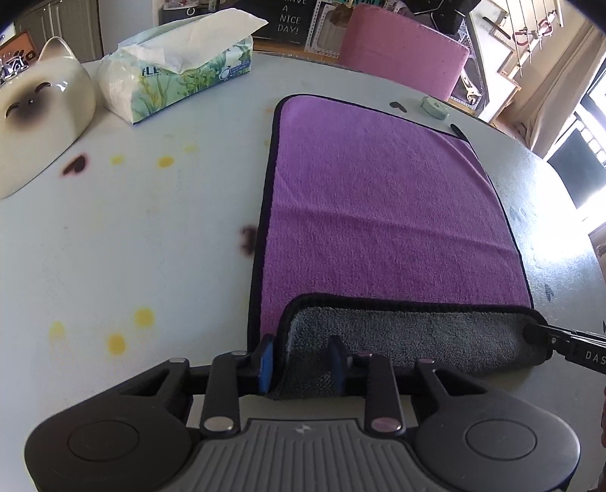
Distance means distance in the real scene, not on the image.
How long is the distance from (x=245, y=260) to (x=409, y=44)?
66.70 inches

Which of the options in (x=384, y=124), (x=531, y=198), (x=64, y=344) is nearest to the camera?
(x=64, y=344)

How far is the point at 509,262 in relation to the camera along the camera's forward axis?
25.1 centimetres

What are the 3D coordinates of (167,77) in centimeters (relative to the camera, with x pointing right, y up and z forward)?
(-12.7, 18.7, 19.4)

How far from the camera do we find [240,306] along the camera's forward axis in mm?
177

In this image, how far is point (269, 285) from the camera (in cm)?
18.2

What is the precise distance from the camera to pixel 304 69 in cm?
32.9

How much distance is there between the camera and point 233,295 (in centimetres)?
17.8

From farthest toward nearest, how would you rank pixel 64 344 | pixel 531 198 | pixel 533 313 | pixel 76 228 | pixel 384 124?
pixel 531 198
pixel 384 124
pixel 533 313
pixel 76 228
pixel 64 344

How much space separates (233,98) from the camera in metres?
0.266

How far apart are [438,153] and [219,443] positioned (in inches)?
14.25

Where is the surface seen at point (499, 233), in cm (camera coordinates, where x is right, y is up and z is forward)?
(22.8, 4.9, 26.6)

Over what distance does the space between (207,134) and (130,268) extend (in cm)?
14.7

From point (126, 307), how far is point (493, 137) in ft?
1.979

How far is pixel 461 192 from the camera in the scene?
27.6 centimetres

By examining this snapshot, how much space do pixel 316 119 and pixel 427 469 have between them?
303mm

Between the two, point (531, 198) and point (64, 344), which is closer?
point (64, 344)

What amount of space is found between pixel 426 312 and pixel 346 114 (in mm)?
236

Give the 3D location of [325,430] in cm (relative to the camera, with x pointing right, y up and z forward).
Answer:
(0.6, -3.8, 6.2)

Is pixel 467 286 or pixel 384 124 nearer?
pixel 467 286

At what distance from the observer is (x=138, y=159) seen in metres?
0.206

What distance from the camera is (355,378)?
0.097 meters

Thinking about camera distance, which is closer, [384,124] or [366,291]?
[366,291]
